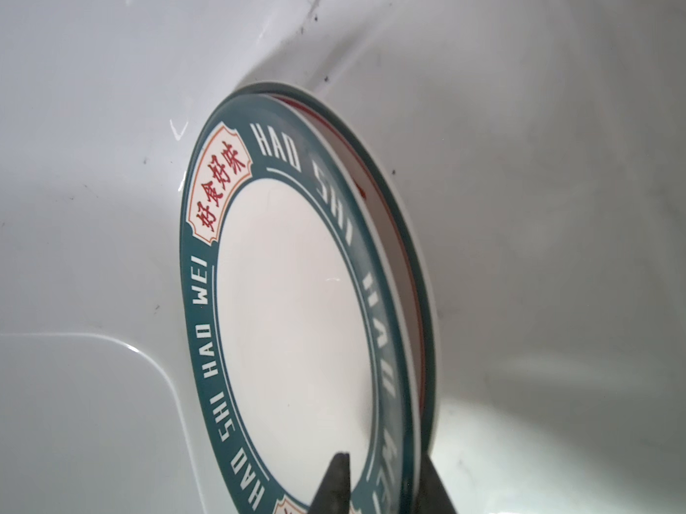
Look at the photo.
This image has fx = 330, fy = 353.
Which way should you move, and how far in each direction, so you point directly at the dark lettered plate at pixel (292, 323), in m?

0.035m left, then 0.009m up

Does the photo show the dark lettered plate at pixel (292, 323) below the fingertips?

No

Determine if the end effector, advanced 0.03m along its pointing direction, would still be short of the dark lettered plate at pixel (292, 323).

Yes

